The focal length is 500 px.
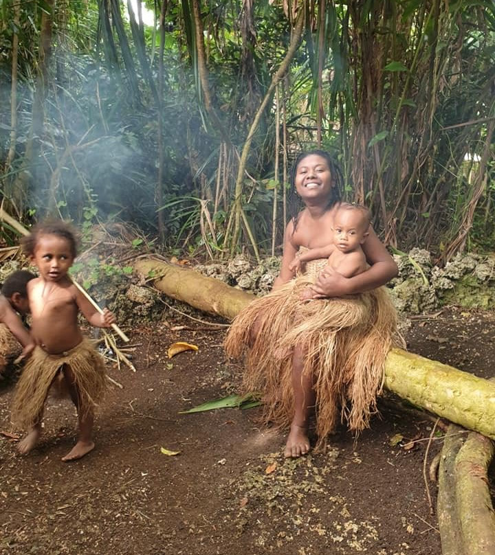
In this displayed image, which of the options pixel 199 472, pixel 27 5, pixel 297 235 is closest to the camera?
pixel 199 472

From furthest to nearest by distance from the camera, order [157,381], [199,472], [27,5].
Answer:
[27,5] → [157,381] → [199,472]

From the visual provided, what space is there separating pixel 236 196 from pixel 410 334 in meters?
1.57

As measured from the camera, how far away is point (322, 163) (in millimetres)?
2104

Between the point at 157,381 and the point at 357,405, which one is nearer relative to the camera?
the point at 357,405

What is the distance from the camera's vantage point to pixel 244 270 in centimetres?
355

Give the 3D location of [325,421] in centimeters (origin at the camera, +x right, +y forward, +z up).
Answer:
(32, 207, -59)

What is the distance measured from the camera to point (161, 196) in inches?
160

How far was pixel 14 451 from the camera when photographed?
206cm

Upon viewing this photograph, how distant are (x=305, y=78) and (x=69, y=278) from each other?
8.86ft

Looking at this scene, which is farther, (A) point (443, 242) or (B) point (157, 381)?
(A) point (443, 242)

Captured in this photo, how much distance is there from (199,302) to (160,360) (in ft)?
1.50

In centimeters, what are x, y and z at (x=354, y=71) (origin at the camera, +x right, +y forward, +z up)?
(68, 319, 131)

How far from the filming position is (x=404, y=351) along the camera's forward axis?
6.71ft

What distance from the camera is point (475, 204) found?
11.2ft

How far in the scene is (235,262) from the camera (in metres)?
3.62

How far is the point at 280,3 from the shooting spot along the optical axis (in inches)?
139

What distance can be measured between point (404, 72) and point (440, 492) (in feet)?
8.43

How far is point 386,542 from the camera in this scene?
159 centimetres

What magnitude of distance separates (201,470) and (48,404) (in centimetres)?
95

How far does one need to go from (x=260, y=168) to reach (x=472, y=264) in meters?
1.78

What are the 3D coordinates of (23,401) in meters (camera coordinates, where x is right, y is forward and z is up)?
(-0.89, 2.00, -0.49)

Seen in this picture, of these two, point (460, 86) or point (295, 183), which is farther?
point (460, 86)
